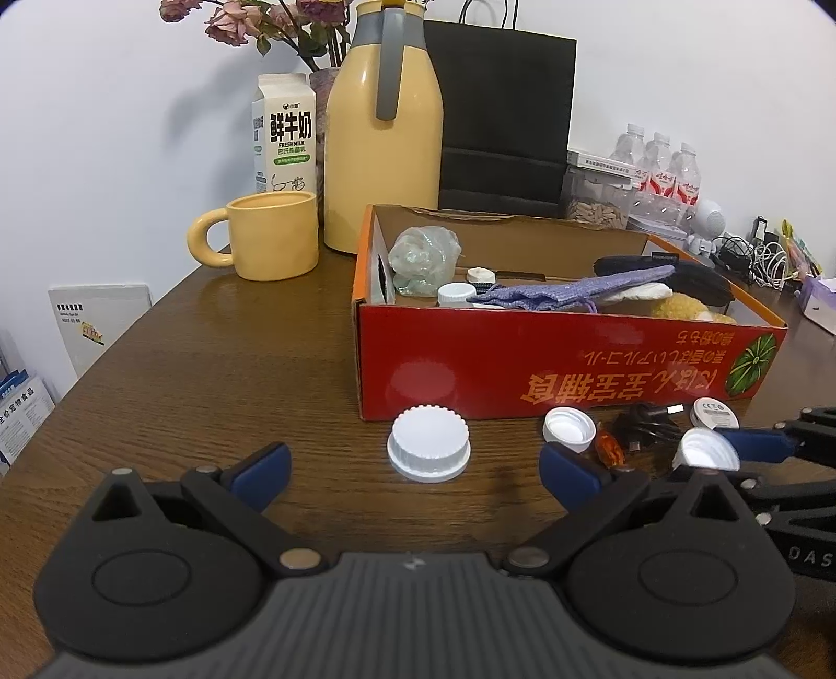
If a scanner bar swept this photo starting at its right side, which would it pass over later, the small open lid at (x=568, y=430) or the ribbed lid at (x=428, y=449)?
The ribbed lid
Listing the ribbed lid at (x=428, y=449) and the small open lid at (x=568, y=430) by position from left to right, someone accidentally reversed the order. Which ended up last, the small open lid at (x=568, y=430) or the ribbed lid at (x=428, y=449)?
The ribbed lid
